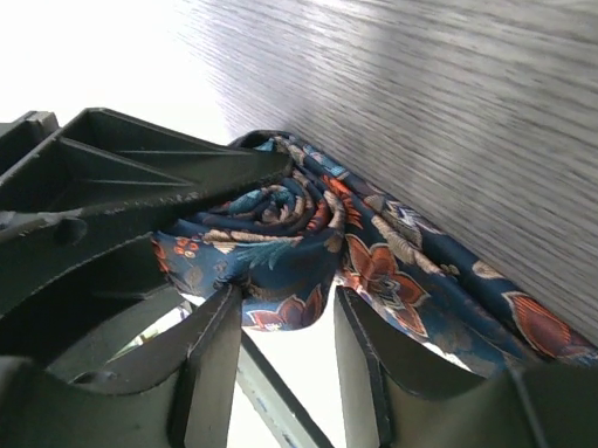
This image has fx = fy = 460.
Q: the camera and the spot at pixel (246, 173) less than 0.3 m apart? Format: JSON
A: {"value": true}
Q: the camera and the roll near (293, 221) less than 0.3 m apart? Format: JSON
A: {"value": true}
Q: the camera and the spot at pixel (399, 137) less than 0.051 m apart? Format: JSON
A: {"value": false}
Q: the camera and the spot at pixel (566, 340) less than 0.2 m apart? Format: JSON
A: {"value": true}
Q: the camera and the spot at pixel (350, 41) less than 0.094 m apart? Format: JSON
A: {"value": false}
